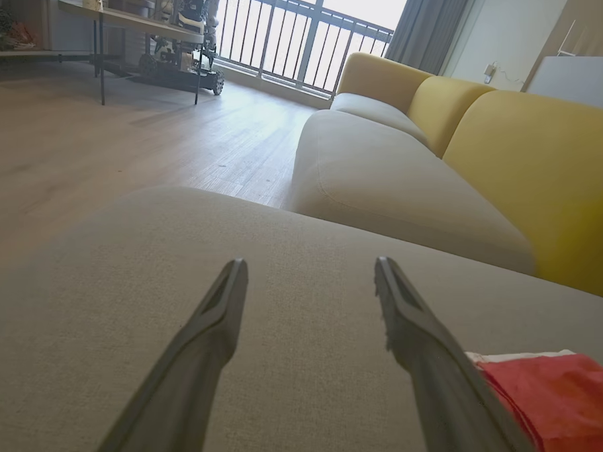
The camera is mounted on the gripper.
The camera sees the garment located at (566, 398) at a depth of 0.22 metres.
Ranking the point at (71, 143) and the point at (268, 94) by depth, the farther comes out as the point at (268, 94).
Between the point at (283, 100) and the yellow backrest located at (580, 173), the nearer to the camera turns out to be the yellow backrest located at (580, 173).
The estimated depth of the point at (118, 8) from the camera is 2.17 metres.
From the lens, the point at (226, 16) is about 3.15 metres away.
